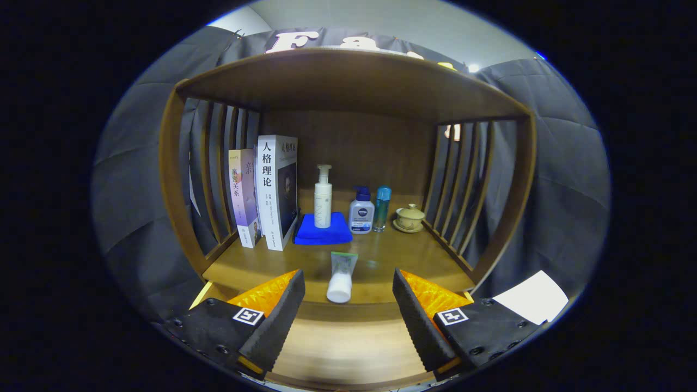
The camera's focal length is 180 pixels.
How far away from the viewer does the slim teal bottle at column 382, row 208 sit? -> 45.3 centimeters.
Quick check: how far is the tall white pump bottle at column 321, row 197 from the spot at column 465, row 215? -> 34.6 centimeters.
Guess how far the brown wooden countertop at column 392, row 255 is from the lens. -> 37.2 centimeters.
please estimate depth for the folded blue cloth at column 322, row 232 -> 41.2 centimeters.
If I'm looking through this camera, how far away is the spot at column 493, row 243? -> 23.1 centimeters.
distance from camera to the tall white pump bottle at column 321, row 197? -> 42.4 centimeters.
